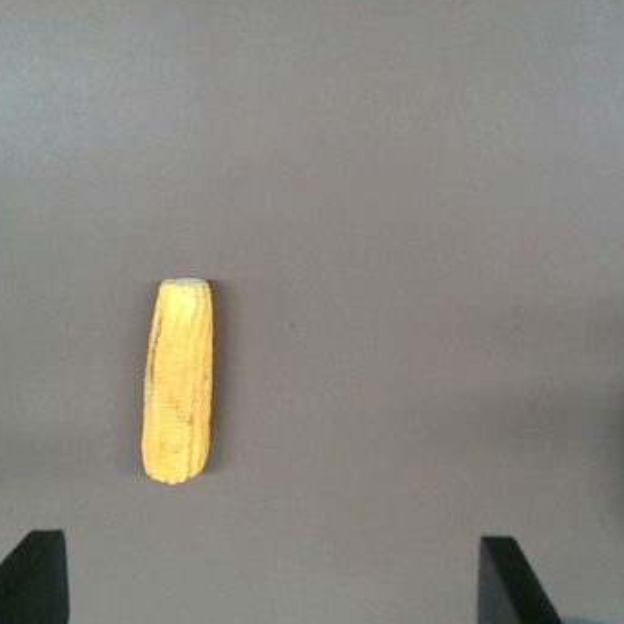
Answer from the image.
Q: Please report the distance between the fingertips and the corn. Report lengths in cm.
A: 36.2 centimetres.
